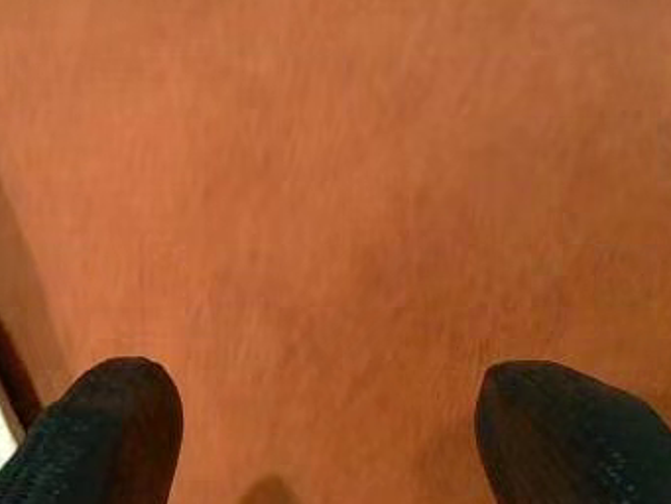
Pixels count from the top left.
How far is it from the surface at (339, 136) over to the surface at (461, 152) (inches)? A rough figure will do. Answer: 1
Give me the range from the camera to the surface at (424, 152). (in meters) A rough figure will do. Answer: 0.16
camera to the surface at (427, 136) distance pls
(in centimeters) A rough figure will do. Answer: 16
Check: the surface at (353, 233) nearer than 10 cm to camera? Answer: no
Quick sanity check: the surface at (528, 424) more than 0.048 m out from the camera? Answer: yes
